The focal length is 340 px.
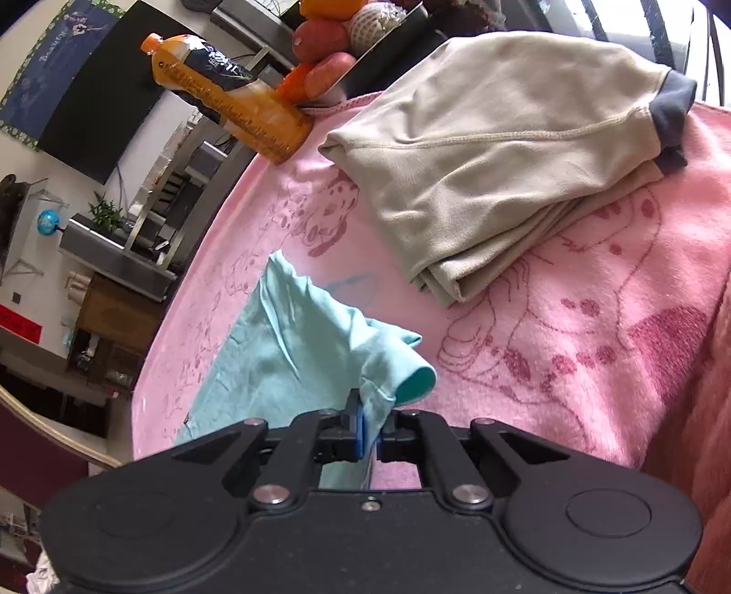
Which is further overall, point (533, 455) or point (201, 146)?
point (201, 146)

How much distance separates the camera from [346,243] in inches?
9.90

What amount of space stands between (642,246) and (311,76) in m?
0.43

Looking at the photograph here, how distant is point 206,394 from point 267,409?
132 mm

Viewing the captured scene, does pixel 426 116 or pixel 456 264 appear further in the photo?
pixel 426 116

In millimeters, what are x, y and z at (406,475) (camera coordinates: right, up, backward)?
(15, -71, -139)

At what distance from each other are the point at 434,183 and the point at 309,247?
0.464 feet

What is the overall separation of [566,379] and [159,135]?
2.46 metres

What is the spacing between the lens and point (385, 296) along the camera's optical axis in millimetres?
203

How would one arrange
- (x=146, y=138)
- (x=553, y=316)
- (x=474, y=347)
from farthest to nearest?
1. (x=146, y=138)
2. (x=474, y=347)
3. (x=553, y=316)

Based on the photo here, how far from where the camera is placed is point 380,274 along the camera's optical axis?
0.21m

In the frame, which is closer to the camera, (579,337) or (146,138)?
(579,337)

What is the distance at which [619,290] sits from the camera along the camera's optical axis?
0.11 m

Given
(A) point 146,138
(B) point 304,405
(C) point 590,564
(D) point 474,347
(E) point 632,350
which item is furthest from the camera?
(A) point 146,138

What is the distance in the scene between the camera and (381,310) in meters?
0.20

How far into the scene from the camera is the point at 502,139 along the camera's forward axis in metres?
0.15

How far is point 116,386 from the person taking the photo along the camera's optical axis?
199.2 cm

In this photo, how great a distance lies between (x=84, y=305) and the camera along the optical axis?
5.346 ft

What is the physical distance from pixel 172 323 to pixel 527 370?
1.847 feet

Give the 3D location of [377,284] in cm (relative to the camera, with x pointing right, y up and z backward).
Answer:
(0.3, 1.9, -21.2)

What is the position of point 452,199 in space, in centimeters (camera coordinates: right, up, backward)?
(4.2, 6.0, -16.6)

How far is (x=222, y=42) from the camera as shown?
1.56m

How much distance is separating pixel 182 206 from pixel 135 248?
439 mm
